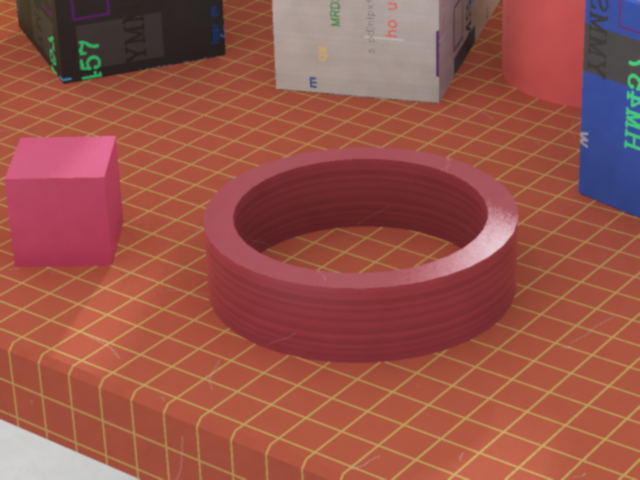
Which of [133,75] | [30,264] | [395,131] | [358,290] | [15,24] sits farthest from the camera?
[15,24]

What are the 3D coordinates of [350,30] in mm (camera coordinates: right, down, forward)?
(11, -77, 679)

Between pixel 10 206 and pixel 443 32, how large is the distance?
0.619ft

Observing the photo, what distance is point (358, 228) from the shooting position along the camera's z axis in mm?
596

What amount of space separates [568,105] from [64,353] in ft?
0.771

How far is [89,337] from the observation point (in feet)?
1.768

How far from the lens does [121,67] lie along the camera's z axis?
717 millimetres

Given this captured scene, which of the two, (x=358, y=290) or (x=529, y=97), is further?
(x=529, y=97)

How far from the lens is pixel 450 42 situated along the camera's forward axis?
0.691m

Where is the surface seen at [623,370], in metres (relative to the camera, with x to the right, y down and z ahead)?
(0.084, 0.036, 0.514)

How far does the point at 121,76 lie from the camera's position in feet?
2.351

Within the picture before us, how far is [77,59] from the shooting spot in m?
0.708

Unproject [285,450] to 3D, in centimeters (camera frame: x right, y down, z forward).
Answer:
(-0.9, 5.5, 48.4)

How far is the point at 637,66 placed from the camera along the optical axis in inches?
22.60

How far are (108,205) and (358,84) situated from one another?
14.9 cm

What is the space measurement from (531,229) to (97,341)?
0.481ft

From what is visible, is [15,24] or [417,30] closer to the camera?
[417,30]

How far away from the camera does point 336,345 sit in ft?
1.704

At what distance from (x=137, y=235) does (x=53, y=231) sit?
0.033 metres

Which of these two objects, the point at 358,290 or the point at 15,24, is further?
the point at 15,24

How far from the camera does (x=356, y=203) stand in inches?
23.34

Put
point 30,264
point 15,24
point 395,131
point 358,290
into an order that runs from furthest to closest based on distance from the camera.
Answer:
point 15,24
point 395,131
point 30,264
point 358,290

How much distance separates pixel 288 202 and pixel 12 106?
0.156 m
